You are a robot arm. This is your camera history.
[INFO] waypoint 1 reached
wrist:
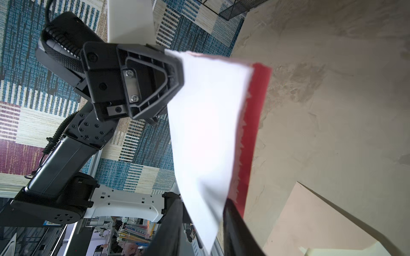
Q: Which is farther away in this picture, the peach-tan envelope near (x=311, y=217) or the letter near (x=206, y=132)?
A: peach-tan envelope
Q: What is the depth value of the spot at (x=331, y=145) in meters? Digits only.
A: 0.243
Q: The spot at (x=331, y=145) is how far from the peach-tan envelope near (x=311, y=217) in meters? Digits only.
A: 0.118
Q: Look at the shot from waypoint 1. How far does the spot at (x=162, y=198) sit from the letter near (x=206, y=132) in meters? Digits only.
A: 0.466
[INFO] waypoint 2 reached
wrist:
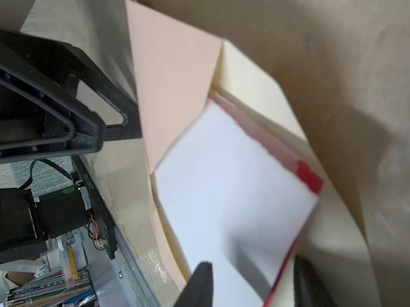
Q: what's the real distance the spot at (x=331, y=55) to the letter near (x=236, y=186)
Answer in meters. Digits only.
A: 0.053
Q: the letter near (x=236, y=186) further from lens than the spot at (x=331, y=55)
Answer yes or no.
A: yes
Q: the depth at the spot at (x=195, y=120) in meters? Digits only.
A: 0.107
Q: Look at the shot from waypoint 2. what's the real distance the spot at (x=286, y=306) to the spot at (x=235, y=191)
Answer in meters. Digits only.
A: 0.043
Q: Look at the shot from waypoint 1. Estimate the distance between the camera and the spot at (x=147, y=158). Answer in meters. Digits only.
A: 0.743
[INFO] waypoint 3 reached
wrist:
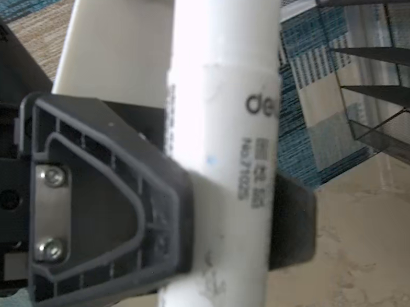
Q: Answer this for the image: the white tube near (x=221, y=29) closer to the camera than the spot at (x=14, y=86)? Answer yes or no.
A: yes
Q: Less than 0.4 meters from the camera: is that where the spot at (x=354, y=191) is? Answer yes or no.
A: no
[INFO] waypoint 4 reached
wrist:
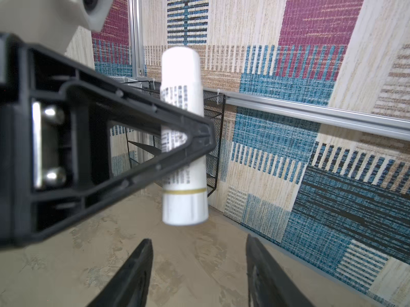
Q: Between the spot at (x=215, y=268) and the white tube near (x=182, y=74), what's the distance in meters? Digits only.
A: 0.474
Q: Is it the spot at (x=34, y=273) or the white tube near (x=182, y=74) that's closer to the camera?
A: white tube near (x=182, y=74)
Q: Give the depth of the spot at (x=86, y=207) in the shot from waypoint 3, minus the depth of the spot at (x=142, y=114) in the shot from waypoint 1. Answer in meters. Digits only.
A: -0.023
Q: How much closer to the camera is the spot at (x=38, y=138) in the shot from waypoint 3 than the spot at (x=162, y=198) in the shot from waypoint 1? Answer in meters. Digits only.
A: 0.362
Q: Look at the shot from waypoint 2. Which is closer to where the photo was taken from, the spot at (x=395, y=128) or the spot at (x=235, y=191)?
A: spot at (x=395, y=128)
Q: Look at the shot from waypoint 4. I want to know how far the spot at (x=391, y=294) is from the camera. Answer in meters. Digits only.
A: 0.425
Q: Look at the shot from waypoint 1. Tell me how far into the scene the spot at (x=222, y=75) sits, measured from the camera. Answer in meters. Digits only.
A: 0.064
